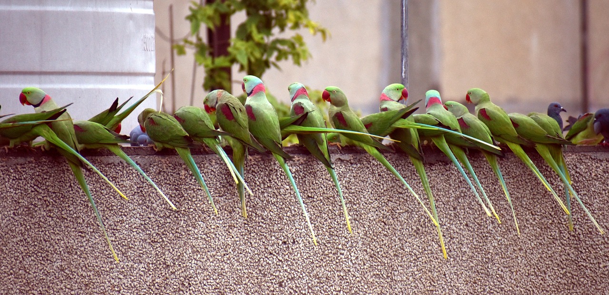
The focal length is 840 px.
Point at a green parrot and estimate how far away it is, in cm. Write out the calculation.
Pixel: (64, 144)
Edges: (31, 87), (117, 260)
Size in the image = √((117 - 31)² + (260 - 87)²) = 193 px
Real size ≈ 54.0 cm
Depth = focal length · real size / size in the image = 840 · 54.0 / 193 = 235.0 cm
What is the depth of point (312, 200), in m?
2.586
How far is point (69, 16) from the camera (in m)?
2.884
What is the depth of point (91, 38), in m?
2.919
